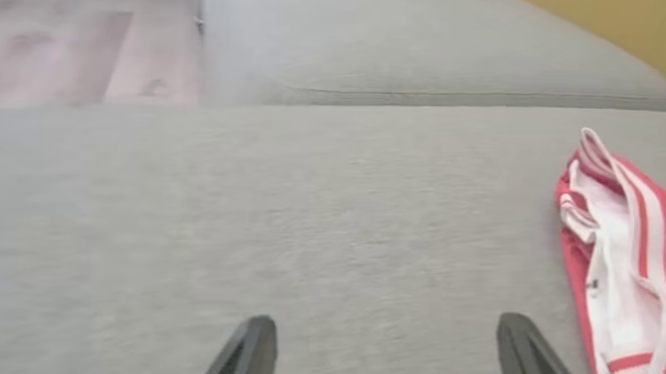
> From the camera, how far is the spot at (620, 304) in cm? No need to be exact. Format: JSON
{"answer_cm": 17}
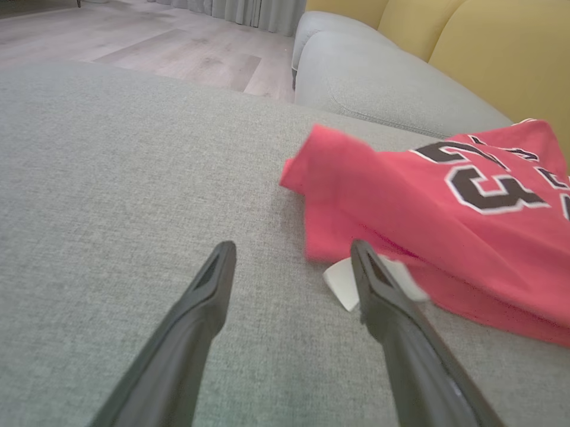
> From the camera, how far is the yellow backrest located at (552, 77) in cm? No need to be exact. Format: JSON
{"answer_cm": 74}
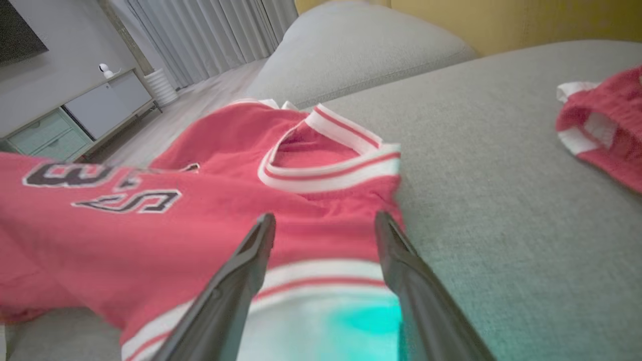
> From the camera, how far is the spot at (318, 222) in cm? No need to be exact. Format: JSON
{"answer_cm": 14}
